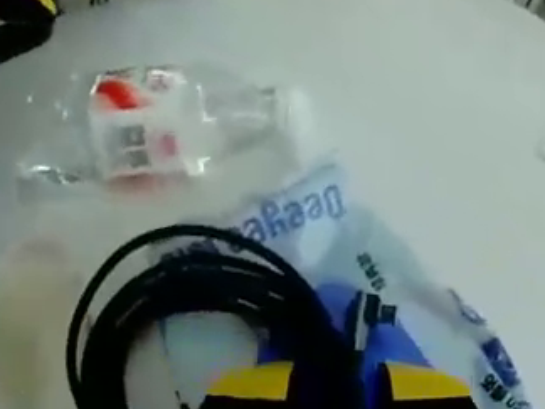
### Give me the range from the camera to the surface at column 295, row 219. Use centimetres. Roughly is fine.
16 centimetres

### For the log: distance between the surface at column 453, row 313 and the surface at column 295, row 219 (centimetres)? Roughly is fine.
8 centimetres

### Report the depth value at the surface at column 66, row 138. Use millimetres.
220 millimetres

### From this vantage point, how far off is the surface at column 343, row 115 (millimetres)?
245 millimetres

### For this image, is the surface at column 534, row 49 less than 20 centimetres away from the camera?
No

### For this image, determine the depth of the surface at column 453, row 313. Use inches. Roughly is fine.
5 inches

